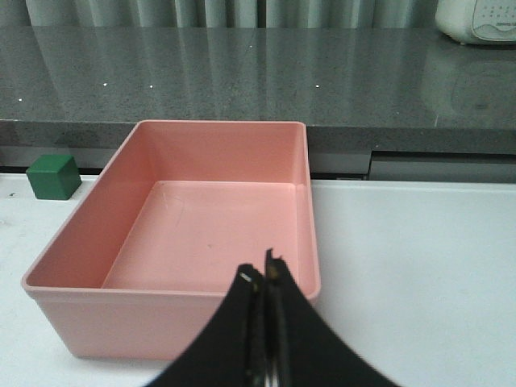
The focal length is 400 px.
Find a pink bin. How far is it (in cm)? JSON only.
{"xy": [192, 199], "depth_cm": 57.8}
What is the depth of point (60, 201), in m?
0.589
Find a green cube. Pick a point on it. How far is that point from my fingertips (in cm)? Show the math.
Where the fingertips would meet: pixel (265, 293), depth ≈ 11.7 cm
Green cube: pixel (52, 175), depth ≈ 56.6 cm
Forward = object depth - fingertip depth = 56.6 - 11.7 = 44.9 cm
Right of the fingertips ≈ -28.9 cm
Down from the fingertips ≈ -4.4 cm
Distance = sqrt(forward^2 + right^2 + down^2) = sqrt(44.9^2 + (-28.9)^2 + (-4.4)^2) = 53.6 cm
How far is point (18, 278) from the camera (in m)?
0.462
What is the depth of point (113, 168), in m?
0.476
